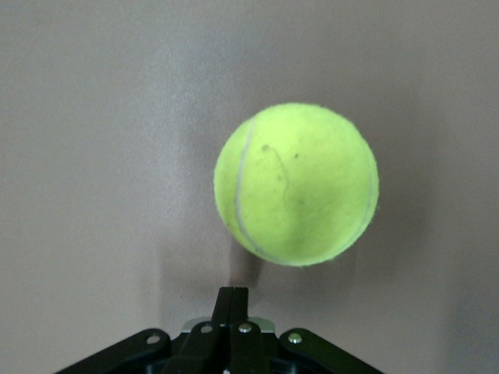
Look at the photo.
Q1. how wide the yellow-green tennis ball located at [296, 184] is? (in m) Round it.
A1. 0.06 meters

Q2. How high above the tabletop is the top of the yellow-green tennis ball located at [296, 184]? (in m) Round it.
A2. 0.05 meters

